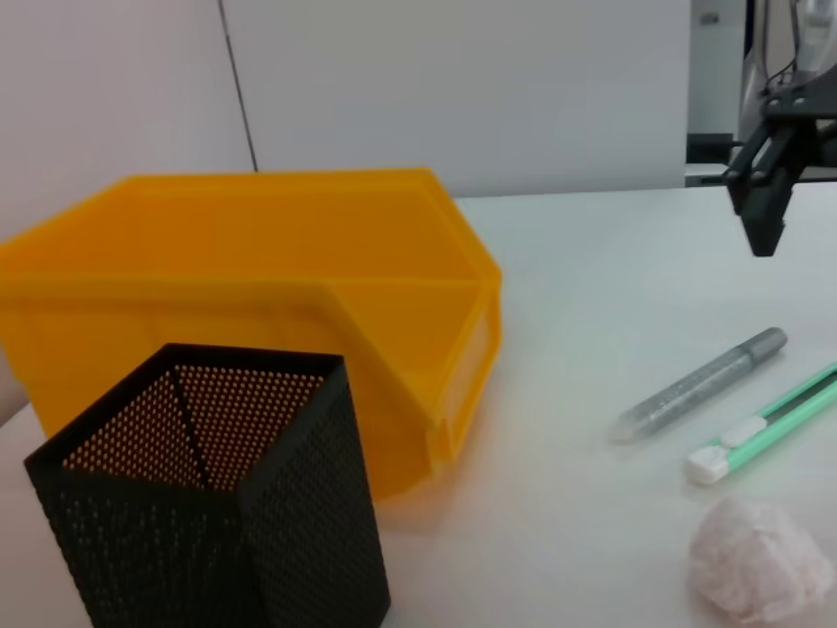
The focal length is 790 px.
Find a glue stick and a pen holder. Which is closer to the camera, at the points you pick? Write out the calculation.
Glue stick: at (700, 382), depth ≈ 39.6 cm
Pen holder: at (224, 509), depth ≈ 20.7 cm
Comparison: 20.7 < 39.6
Answer: pen holder
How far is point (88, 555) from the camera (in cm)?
23.7
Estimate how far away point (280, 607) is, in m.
0.228
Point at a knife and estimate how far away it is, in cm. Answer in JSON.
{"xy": [772, 423], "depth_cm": 36.7}
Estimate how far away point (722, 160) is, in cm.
225.1
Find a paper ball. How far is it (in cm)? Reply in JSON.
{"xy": [759, 558], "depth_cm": 27.0}
